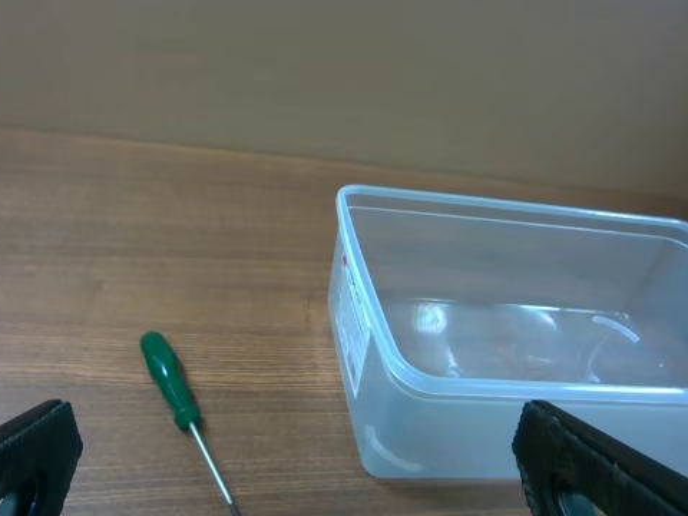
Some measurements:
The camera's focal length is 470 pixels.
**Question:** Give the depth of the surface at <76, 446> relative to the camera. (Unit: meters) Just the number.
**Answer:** 0.092

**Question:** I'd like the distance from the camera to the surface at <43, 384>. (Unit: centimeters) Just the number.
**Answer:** 26.1

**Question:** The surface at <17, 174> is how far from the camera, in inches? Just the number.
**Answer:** 17.2

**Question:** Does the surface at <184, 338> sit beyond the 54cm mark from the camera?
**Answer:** no

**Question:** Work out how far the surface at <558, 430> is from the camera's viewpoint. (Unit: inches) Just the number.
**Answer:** 3.3

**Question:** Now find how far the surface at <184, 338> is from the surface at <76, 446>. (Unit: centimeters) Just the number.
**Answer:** 23.2

